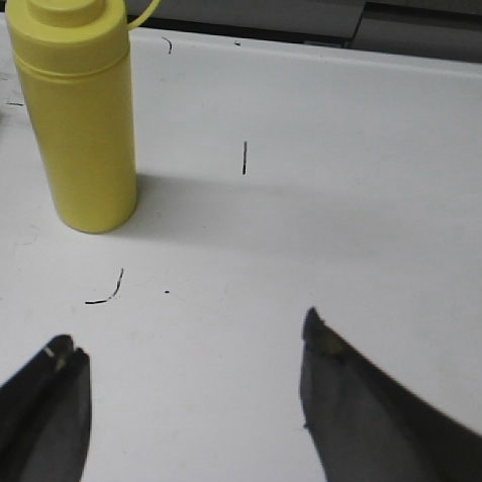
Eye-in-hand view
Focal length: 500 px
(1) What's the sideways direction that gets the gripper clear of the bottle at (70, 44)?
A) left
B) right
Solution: B)
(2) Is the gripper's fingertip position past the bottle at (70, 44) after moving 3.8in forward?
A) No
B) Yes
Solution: A)
